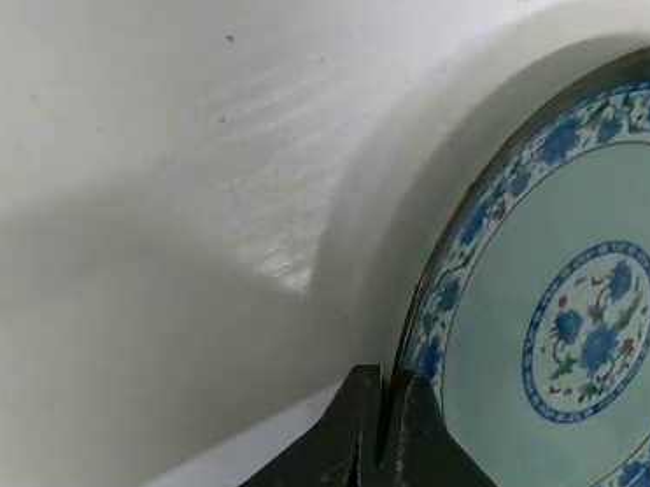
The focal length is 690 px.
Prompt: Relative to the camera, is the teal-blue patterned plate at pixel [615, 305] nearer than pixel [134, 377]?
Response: No

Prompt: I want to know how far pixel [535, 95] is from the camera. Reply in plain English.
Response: Pixel [535, 95] is at a depth of 157 mm.

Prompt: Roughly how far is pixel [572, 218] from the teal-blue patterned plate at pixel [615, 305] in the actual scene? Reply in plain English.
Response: Between pixel [572, 218] and the teal-blue patterned plate at pixel [615, 305], the distance is 35 mm.

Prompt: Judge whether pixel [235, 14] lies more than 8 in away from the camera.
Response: No

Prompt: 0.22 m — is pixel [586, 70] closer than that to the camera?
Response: Yes

